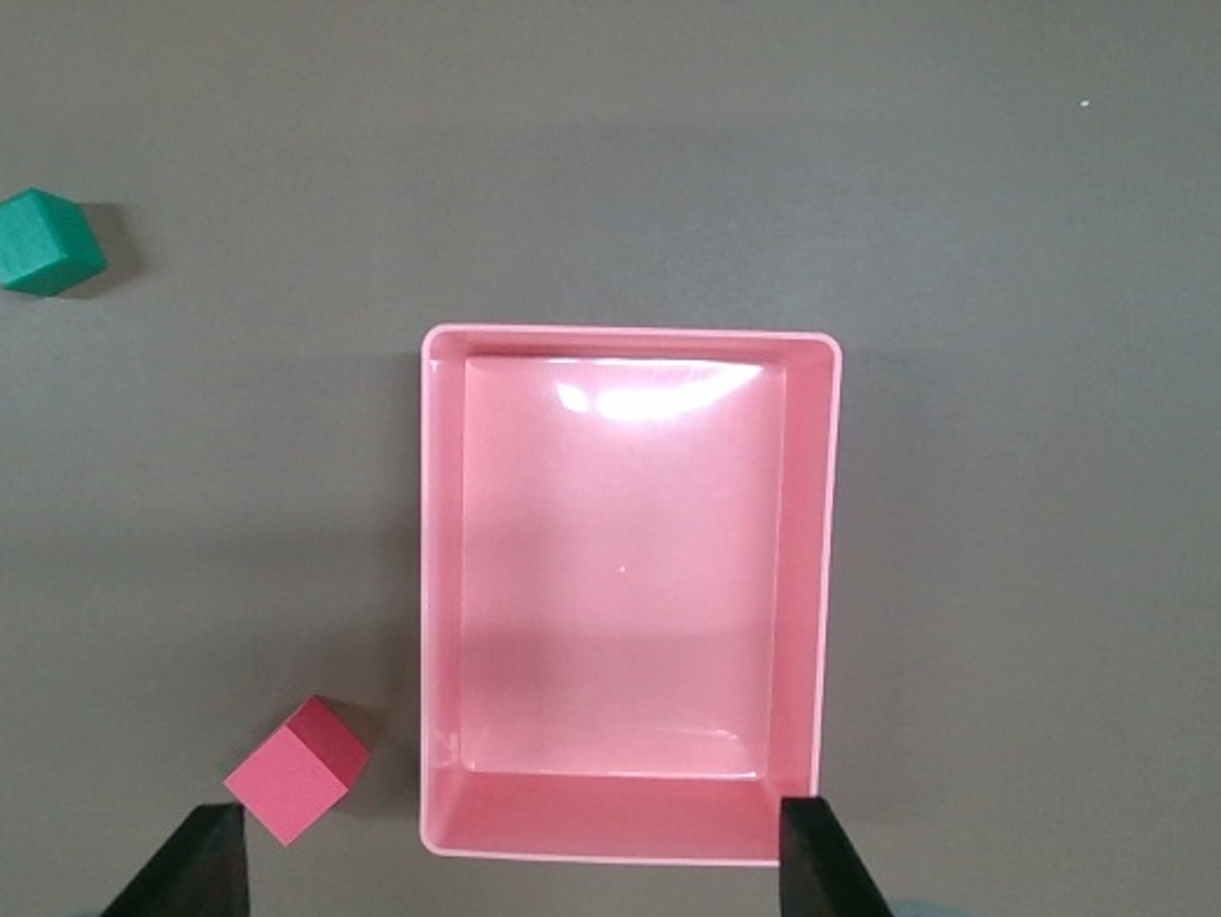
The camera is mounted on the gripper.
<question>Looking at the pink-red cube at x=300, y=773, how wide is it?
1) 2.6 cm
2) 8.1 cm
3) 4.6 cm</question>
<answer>2) 8.1 cm</answer>
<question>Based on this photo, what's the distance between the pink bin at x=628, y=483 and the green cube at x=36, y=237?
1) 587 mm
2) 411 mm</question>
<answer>2) 411 mm</answer>
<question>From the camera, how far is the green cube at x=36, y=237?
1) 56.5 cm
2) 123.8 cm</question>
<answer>1) 56.5 cm</answer>
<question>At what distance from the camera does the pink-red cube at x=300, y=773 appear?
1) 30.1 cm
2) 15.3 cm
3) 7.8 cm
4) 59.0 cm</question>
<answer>4) 59.0 cm</answer>
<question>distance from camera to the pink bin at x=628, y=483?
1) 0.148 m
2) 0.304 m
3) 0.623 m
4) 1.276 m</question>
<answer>3) 0.623 m</answer>
